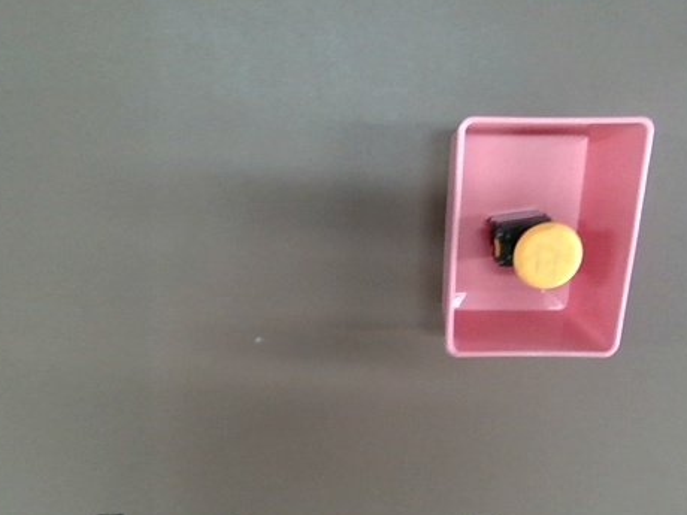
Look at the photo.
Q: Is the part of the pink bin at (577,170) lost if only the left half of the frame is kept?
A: Yes
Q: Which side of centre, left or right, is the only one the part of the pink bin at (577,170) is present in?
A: Right
